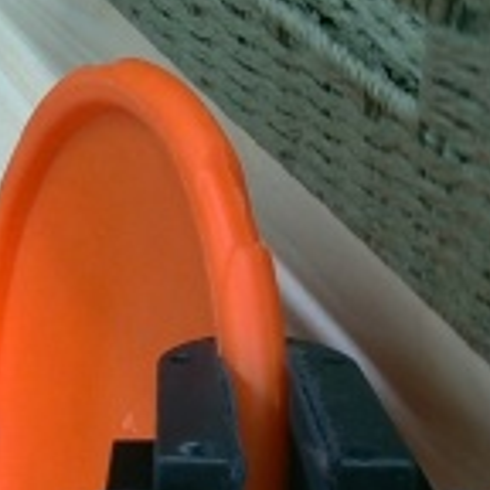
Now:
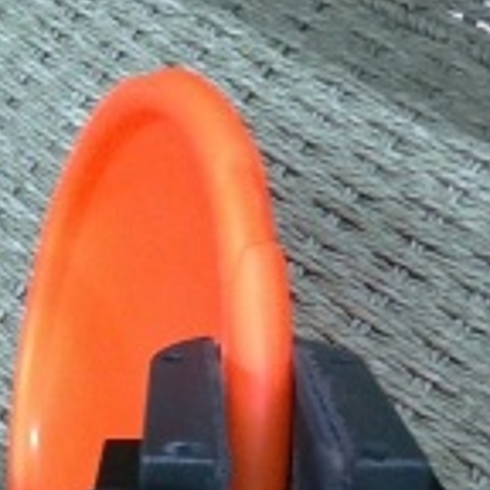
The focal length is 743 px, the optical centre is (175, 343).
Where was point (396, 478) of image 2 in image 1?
on the gripper
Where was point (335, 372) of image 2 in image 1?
on the gripper
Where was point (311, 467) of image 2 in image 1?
on the gripper
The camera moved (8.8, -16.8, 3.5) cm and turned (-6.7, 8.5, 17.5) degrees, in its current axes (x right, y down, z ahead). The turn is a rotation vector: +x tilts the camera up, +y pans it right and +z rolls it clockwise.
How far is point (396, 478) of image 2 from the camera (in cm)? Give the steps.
Match in image 1: it moves with the camera, so can't triangulate
Depth ~ 7.2 cm
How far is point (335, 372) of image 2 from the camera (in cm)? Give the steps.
Match in image 1: it moves with the camera, so can't triangulate
Depth ~ 9.1 cm
